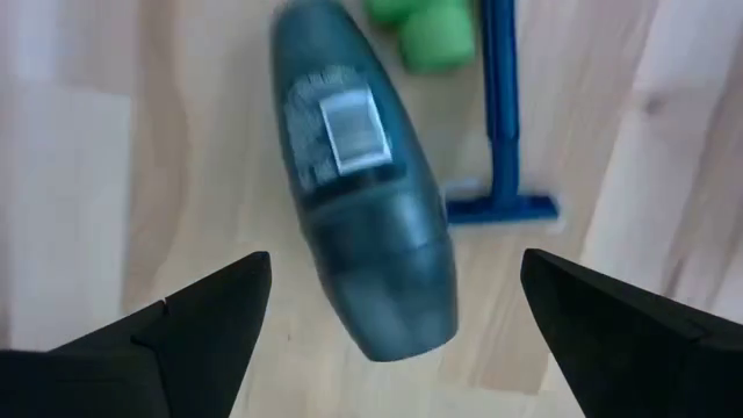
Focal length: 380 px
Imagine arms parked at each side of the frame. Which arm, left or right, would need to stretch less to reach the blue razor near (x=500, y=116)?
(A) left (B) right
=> (B) right
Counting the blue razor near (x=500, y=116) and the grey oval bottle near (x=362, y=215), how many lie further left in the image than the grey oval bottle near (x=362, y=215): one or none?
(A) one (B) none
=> (B) none
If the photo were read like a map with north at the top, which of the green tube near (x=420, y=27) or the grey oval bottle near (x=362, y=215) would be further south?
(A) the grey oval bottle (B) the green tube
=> (A) the grey oval bottle
